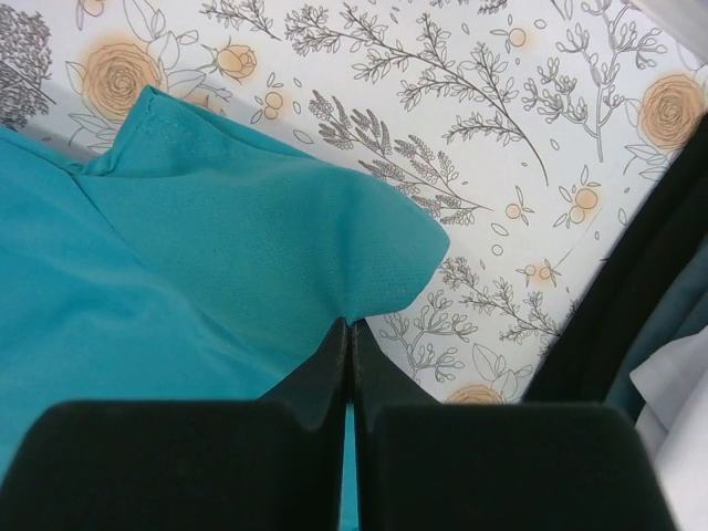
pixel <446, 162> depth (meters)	0.23
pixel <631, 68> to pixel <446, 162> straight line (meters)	0.11
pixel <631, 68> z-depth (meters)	0.23
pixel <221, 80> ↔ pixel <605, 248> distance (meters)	0.23
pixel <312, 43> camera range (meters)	0.22
